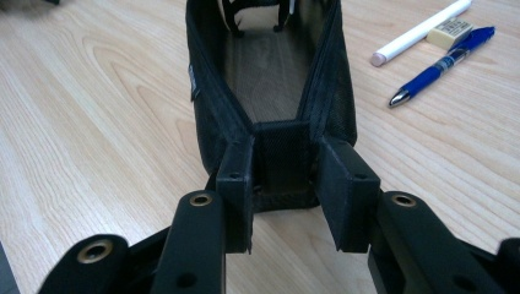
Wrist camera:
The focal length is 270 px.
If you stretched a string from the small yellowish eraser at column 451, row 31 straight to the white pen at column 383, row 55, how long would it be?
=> approx. 7.2 cm
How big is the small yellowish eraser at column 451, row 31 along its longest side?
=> approx. 3.5 cm
